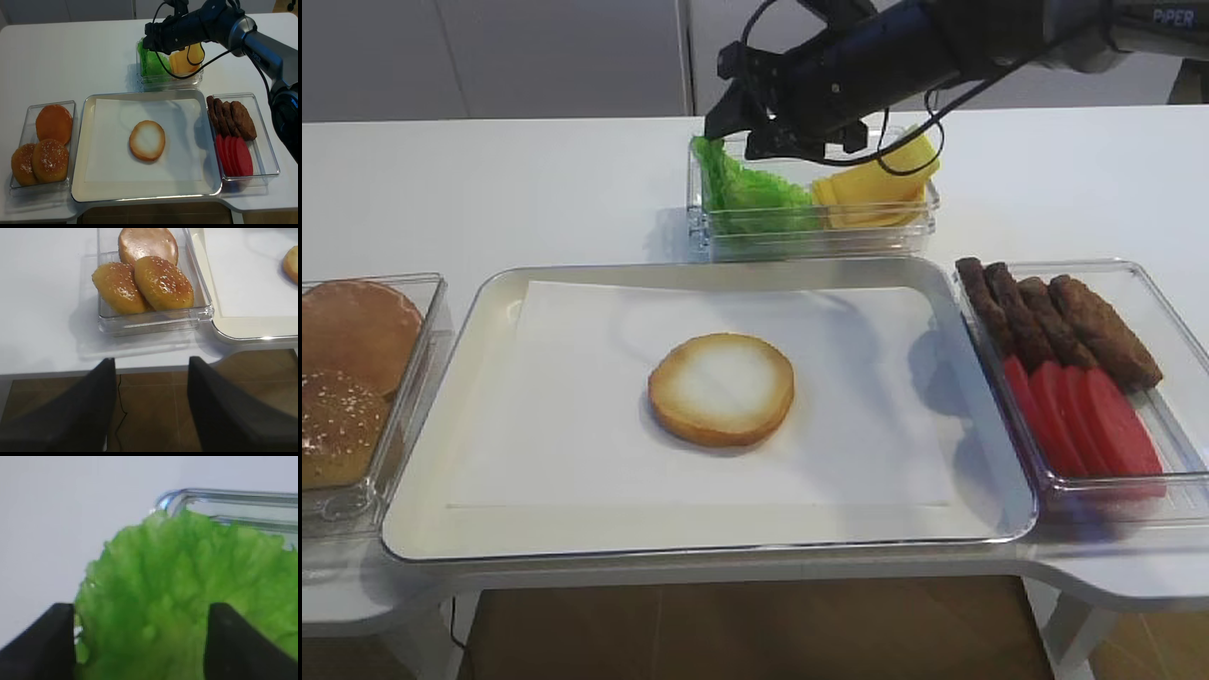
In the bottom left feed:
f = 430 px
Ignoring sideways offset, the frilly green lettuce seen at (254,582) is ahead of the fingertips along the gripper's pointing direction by 0.04m.
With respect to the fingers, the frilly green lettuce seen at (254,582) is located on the right.
